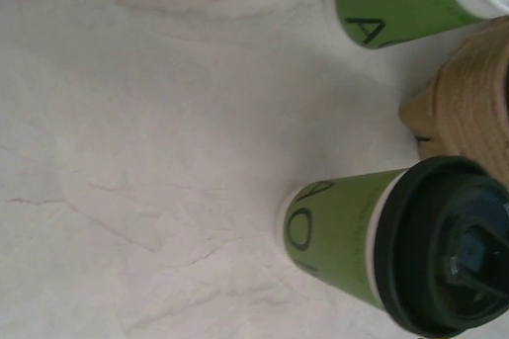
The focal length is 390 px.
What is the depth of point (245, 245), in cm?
26.3
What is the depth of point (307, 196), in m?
0.247
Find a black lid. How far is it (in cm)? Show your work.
Position in the image: (452, 248)
Edge pixels: (418, 164), (474, 326)
Size in pixels = √((474 − 418)² + (326 − 164)²) = 171 px
Physical size ≈ 7.9 cm
Depth = focal length × physical size ÷ size in pixels = 390 × 7.9 ÷ 171 = 18.0 cm
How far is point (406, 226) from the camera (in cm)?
16.8
